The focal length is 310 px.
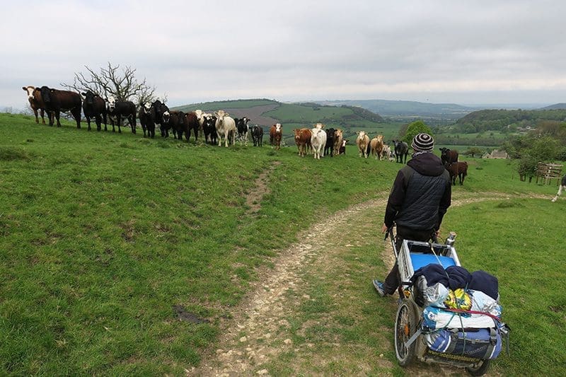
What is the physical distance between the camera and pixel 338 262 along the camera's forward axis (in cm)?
913

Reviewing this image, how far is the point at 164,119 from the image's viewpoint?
838 inches

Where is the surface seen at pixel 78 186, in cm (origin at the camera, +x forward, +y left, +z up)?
(932, 620, 6)

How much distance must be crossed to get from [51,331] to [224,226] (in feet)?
20.3

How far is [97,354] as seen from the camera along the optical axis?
15.1 feet

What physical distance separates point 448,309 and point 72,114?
24047 mm

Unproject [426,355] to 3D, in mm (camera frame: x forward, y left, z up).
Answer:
(4203, -1957, -2280)

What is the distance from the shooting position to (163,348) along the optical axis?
509 cm

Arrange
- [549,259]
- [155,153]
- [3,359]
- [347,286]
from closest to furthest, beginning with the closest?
[3,359]
[347,286]
[549,259]
[155,153]

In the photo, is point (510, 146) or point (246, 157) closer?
point (246, 157)

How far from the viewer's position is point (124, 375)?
440cm

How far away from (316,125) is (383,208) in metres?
10.4

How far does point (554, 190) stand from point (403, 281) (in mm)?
33342

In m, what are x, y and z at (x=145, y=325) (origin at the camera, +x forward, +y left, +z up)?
(5.52, 2.47, -2.45)

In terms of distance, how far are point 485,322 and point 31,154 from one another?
13955 millimetres

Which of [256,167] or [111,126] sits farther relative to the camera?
[111,126]

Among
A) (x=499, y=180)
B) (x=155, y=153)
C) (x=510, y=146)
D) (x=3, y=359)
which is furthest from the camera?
(x=510, y=146)

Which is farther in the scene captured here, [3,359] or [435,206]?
[435,206]

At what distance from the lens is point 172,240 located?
8.72m

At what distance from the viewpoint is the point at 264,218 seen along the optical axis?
1202 centimetres

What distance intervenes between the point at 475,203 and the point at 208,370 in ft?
64.6

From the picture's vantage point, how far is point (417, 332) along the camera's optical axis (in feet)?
13.8

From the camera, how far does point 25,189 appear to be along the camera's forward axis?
325 inches
